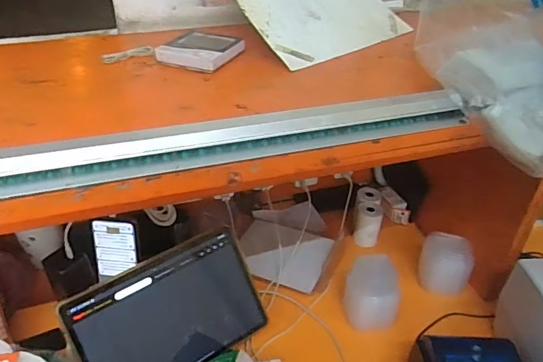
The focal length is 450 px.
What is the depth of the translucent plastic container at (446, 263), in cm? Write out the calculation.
Endpoints: (446, 233), (446, 295)
True size ≈ 10.8 cm
Apparent size = 295 - 233 = 62 px
Depth = focal length × true size / apparent size = 450 × 10.8 / 62 = 78.4 cm
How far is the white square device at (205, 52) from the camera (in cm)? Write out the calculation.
Endpoints: (156, 47), (234, 57)
True size ≈ 11.3 cm
Apparent size = √((234 - 156)² + (57 - 47)²) = 79 px
Depth = focal length × true size / apparent size = 450 × 11.3 / 79 = 64.4 cm
